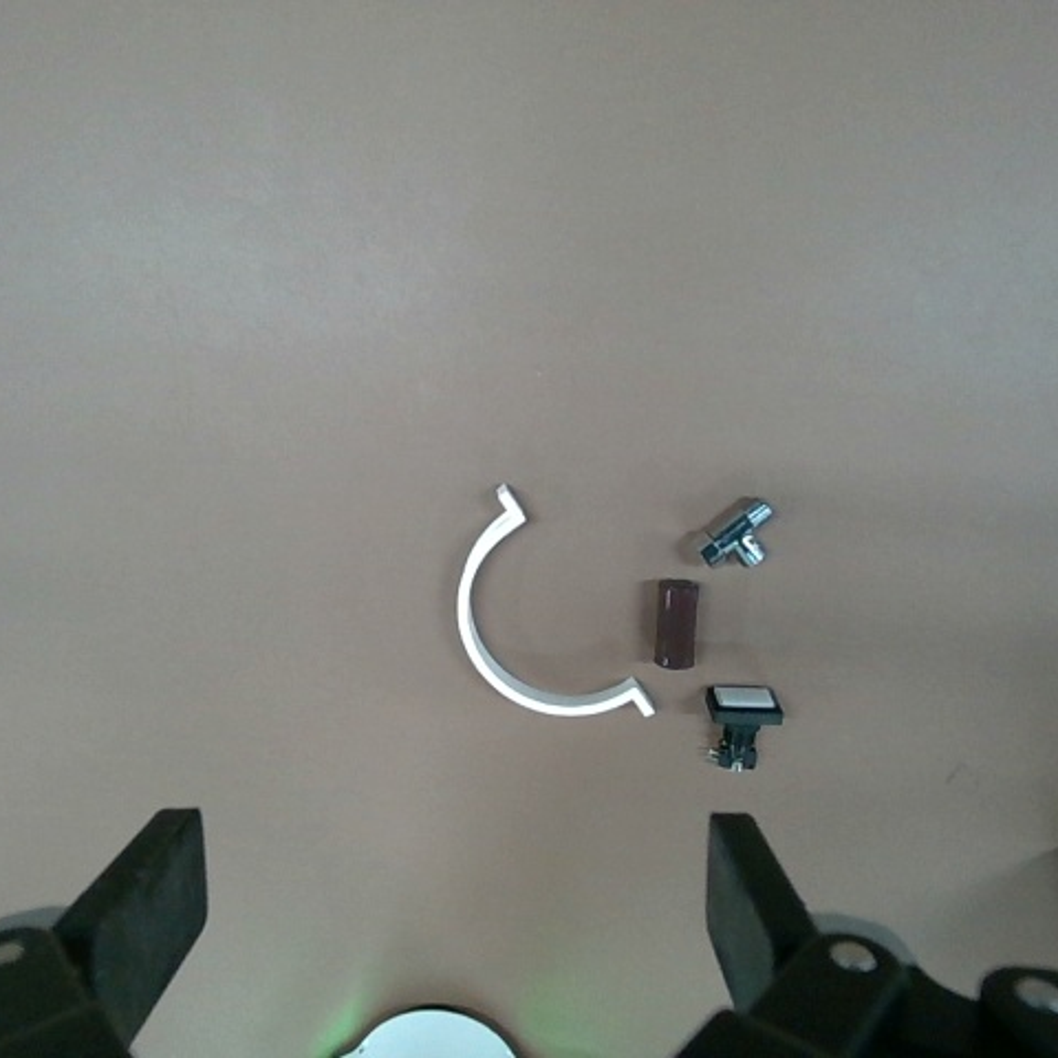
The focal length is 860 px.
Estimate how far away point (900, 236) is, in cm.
57.5
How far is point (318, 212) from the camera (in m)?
0.583
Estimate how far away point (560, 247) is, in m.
0.583
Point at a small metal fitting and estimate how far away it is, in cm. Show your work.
Pixel: (730, 538)
Edges: (737, 503), (737, 560)
Size in pixels = 560 - 503 = 57 px
Real size ~ 4.2 cm
Depth = focal length * real size / size in pixels = 860 * 4.2 / 57 = 63.4 cm
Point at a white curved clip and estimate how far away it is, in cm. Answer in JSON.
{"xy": [519, 693], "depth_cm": 62.8}
